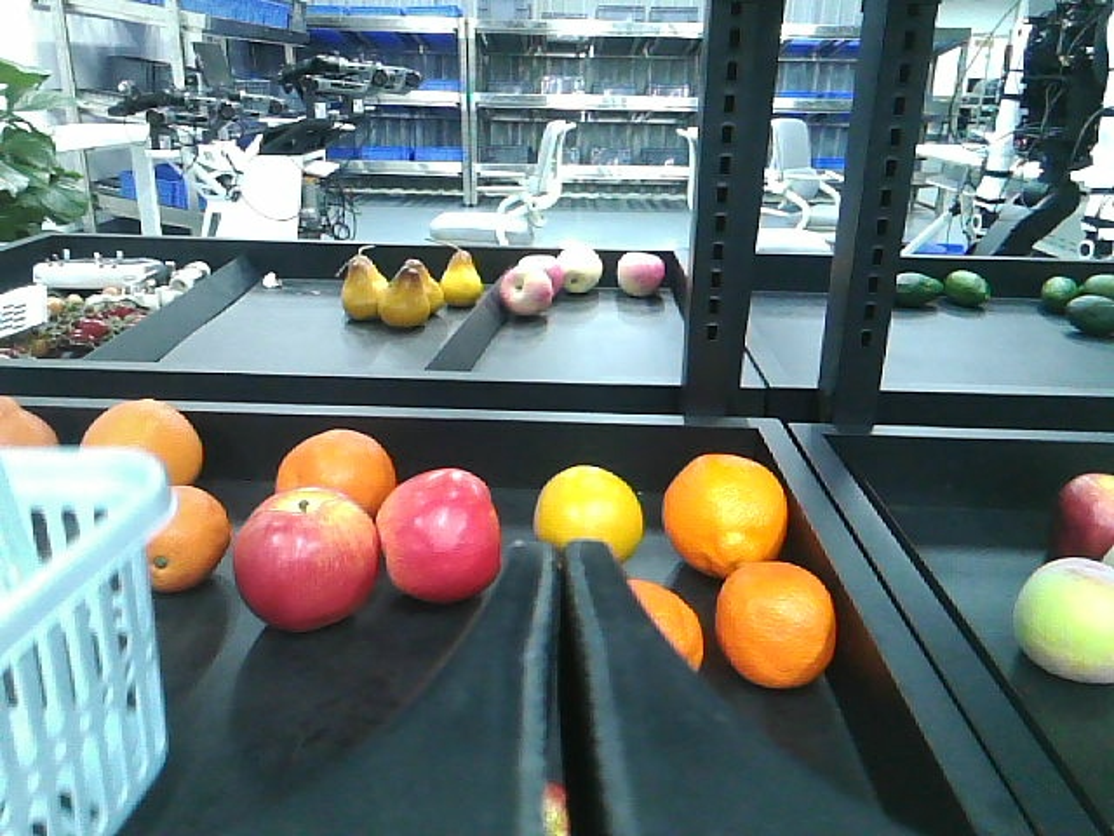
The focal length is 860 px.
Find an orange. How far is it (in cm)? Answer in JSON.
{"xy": [724, 509], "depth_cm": 63.5}
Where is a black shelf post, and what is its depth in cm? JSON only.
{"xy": [740, 26], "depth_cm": 69.4}
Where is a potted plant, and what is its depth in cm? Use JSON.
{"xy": [40, 192], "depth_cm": 226.6}
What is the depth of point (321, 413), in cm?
80.0
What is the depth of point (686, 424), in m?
0.792
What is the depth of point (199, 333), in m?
1.252
